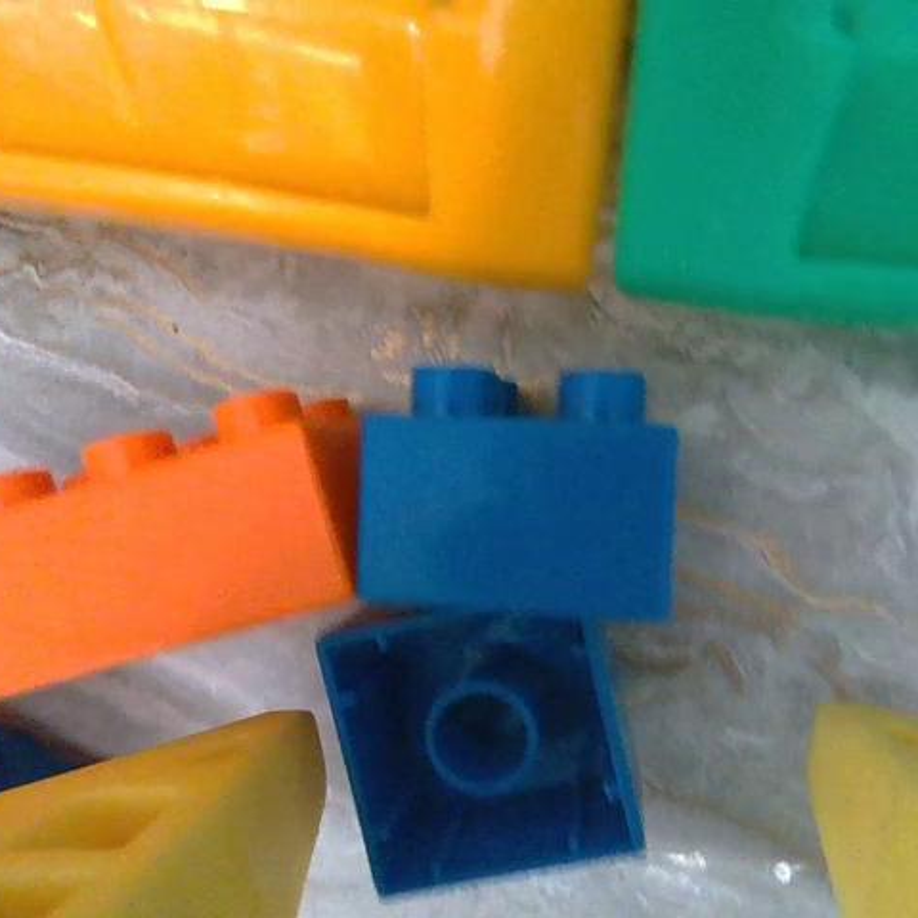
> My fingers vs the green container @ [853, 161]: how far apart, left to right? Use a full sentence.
Seen from the wrist camera, the green container is offset from the fingertips by 0.022 m right.
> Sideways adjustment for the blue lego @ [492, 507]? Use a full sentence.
For the fingers to line up with the blue lego @ [492, 507], the hand should shift 0.007 m left.
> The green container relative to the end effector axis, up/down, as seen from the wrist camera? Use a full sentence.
Aligning the fingers with the green container, as seen in the wrist camera, takes a vertical move of 0.068 m up.
